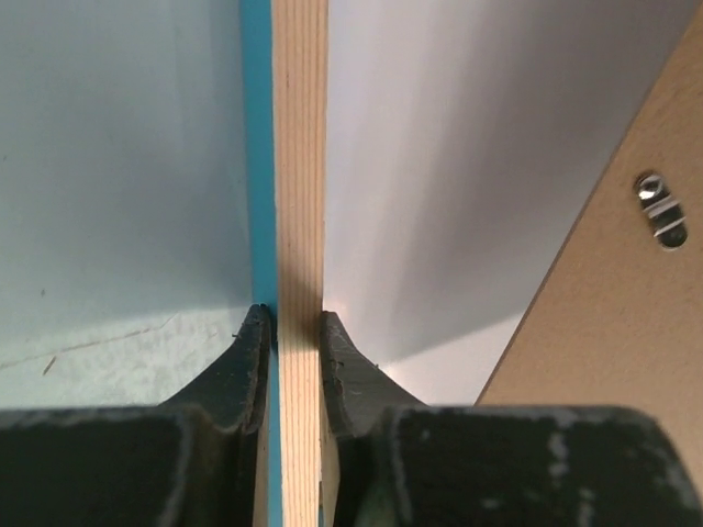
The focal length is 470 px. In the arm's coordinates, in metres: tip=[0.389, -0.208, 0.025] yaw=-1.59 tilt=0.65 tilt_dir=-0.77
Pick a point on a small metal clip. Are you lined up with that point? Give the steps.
Small metal clip: at (660, 205)
Spot straight below the gripper: (285, 302)
Error right in the image ≈ 0.086 m
Error up in the image ≈ 0.039 m
Image right, in the arm's axes = (cos(yaw), sin(yaw)) = (cos(-1.59), sin(-1.59)) = (-0.019, -1.000)
Image up, in the arm's axes = (-sin(yaw), cos(yaw)) = (1.000, -0.019)
Move = error right × image right + error up × image up = 0.086 × (-0.019, -1.000) + 0.039 × (1.000, -0.019) = (0.037, -0.087) m
Target = tip + move = (0.389, -0.208) + (0.037, -0.087) = (0.426, -0.295) m
Length of the move = √(0.037² + (-0.087)²) = 0.095 m
Lined up (within 0.02 m)? 0.095 ≥ 0.02, so no
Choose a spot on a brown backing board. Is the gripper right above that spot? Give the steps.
Brown backing board: at (644, 335)
Spot straight below the gripper: (285, 302)
Error right in the image ≈ 0.091 m
Error up in the image ≈ -0.002 m
Image right, in the arm's axes = (cos(yaw), sin(yaw)) = (cos(-1.59), sin(-1.59)) = (-0.019, -1.000)
Image up, in the arm's axes = (-sin(yaw), cos(yaw)) = (1.000, -0.019)
Move = error right × image right + error up × image up = 0.091 × (-0.019, -1.000) + (-0.002) × (1.000, -0.019) = (-0.004, -0.091) m
Target = tip + move = (0.389, -0.208) + (-0.004, -0.091) = (0.385, -0.299) m
Length of the move = √((-0.004)² + (-0.091)²) = 0.091 m
Lined up (within 0.02 m)? 0.091 ≥ 0.02, so no
